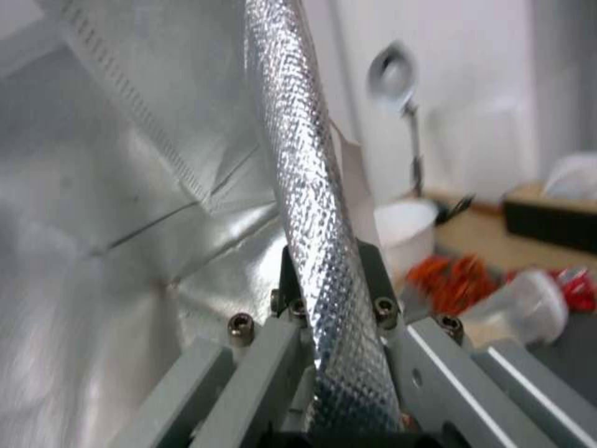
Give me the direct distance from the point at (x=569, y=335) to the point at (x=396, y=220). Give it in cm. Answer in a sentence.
It comes to 45.9 cm.
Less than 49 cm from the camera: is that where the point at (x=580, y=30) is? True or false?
False.
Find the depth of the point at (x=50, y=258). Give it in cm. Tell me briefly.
Depth: 22.1 cm.
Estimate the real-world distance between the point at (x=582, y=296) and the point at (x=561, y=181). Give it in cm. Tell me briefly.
22.3 cm
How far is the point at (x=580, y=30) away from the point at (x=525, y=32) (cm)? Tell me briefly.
Just about 14.6 cm.
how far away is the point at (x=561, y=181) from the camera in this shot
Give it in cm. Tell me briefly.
63.0 cm.
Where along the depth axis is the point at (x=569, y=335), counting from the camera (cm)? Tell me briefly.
47.5 cm or so.
